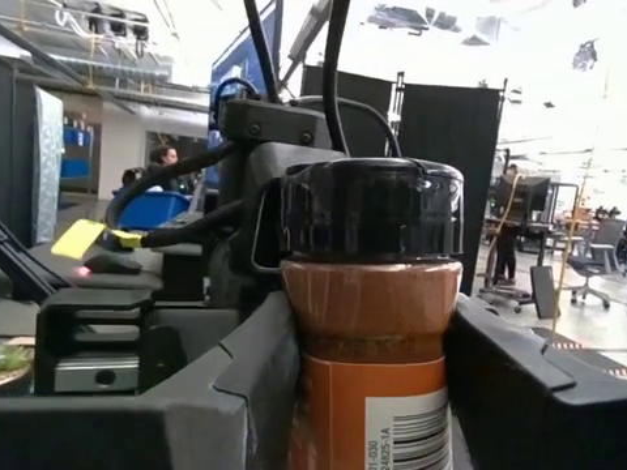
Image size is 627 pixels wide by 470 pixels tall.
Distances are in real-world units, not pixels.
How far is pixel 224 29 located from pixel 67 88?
1.956 meters

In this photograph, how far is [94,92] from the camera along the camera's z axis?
16.161 feet

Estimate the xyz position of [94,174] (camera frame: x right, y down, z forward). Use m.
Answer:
(-2.634, -0.732, 5.206)

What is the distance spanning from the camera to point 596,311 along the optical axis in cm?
467.4

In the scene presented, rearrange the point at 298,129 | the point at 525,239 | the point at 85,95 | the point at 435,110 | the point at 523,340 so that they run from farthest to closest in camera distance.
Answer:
the point at 85,95, the point at 525,239, the point at 435,110, the point at 298,129, the point at 523,340

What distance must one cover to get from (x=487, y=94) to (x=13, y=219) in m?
3.454

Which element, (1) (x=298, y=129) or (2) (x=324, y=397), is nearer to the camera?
(2) (x=324, y=397)

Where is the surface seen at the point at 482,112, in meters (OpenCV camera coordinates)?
(0.836, -0.603, 2.064)

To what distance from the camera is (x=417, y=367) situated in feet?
0.282

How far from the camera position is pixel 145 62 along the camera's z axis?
15.995ft

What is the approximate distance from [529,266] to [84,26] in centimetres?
568.0

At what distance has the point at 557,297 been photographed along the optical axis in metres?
4.428

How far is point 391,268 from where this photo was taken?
8.4 centimetres

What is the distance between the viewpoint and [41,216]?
365.7cm

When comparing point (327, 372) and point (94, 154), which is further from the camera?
point (94, 154)

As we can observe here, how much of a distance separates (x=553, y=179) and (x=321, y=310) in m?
5.077

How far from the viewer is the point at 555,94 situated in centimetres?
432.7

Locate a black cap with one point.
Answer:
(371, 208)
